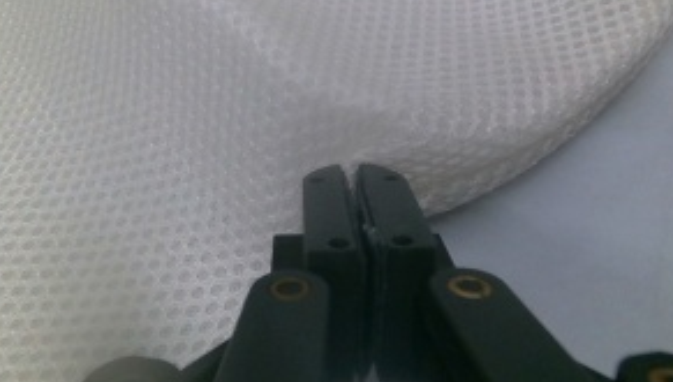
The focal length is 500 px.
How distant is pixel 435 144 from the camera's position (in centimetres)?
11.5

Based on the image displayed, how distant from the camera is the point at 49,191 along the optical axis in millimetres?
116

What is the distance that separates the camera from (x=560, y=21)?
0.14 m

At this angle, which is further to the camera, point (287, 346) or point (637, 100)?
point (637, 100)

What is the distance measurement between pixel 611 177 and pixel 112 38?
14.7 centimetres

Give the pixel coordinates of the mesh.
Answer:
(165, 133)

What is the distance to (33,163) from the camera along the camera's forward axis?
12.4 centimetres

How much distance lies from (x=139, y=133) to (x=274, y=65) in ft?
0.12

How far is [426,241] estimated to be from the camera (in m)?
0.08

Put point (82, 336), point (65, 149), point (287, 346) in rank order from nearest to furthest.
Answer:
point (287, 346) → point (82, 336) → point (65, 149)

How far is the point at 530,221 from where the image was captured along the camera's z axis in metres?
0.12

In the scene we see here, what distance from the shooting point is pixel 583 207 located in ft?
0.43

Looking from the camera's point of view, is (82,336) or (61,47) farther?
(61,47)

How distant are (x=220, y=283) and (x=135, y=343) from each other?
0.063 feet

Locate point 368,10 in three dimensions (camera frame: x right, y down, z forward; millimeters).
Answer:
(10, -56, 154)

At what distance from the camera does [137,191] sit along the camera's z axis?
0.11m

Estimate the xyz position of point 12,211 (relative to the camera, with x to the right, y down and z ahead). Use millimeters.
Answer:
(-75, 5, 112)
